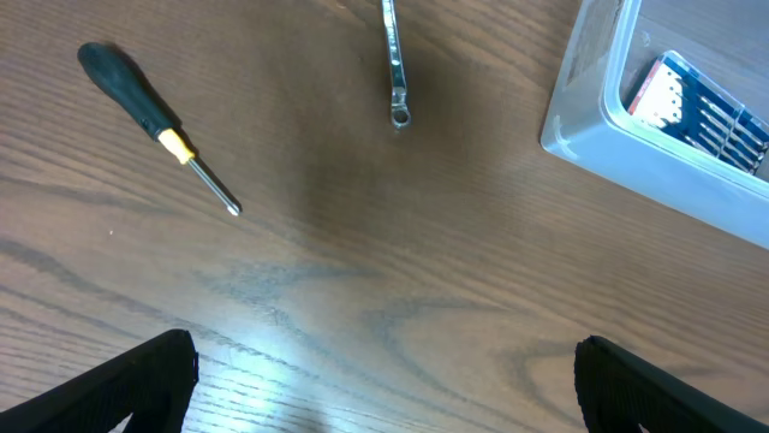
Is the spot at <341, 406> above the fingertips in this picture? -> No.
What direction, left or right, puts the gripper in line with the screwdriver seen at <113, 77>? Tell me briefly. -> Looks like left.
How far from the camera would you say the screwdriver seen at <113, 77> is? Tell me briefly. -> Depth: 25.6 centimeters.
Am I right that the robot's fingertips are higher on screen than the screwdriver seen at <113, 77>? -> No.
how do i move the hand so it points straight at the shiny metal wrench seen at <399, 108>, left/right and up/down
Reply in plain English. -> Needs 1.0 centimeters right and 1.5 centimeters up to point at the shiny metal wrench seen at <399, 108>.
